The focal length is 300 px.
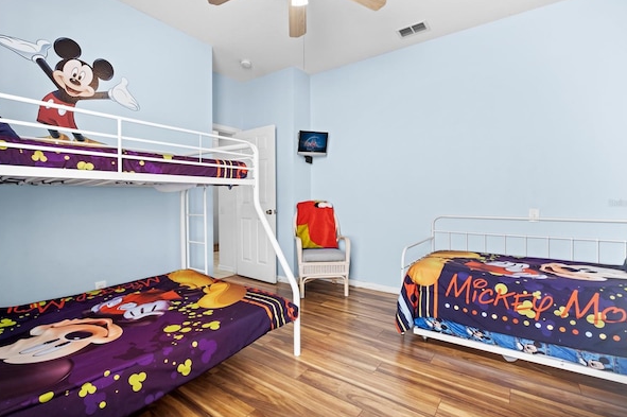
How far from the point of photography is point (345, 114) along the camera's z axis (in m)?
3.65

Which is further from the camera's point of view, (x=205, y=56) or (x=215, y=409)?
(x=205, y=56)

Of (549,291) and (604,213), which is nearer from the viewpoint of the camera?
(549,291)

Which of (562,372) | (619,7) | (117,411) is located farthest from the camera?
(619,7)

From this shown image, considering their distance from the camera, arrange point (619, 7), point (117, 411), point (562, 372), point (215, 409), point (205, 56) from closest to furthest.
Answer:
point (117, 411), point (215, 409), point (562, 372), point (619, 7), point (205, 56)

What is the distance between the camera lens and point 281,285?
367 cm

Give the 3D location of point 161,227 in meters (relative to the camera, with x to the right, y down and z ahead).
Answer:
(-1.41, 0.18, 2.75)

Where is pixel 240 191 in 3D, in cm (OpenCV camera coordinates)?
(-97, -23, 392)

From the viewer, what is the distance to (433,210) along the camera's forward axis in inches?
122

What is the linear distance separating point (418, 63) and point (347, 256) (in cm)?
217

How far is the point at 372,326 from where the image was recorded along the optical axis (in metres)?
2.50

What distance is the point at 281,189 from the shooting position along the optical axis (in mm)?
3809

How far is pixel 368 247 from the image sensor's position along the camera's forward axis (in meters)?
3.50

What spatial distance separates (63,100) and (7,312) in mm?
1449

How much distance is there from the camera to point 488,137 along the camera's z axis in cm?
282

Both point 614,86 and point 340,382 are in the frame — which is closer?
point 340,382

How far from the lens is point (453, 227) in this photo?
3.01 m

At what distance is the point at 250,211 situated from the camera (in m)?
3.88

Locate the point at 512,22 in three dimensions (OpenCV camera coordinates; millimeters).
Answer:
(1769, -1650, 2668)

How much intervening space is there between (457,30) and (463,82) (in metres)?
0.49

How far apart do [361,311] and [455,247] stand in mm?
1135

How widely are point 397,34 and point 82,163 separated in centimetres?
287

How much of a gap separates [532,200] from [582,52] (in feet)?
4.02
